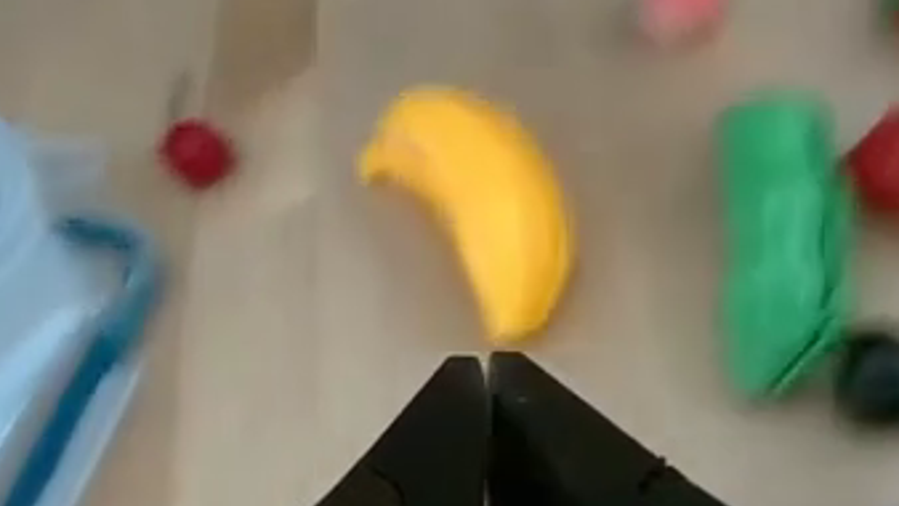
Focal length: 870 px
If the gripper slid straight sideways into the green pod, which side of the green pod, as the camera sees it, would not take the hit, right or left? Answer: Right
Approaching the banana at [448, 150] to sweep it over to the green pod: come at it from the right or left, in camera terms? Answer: Left
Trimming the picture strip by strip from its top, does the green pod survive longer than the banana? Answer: Yes
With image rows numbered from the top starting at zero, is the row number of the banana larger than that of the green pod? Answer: No
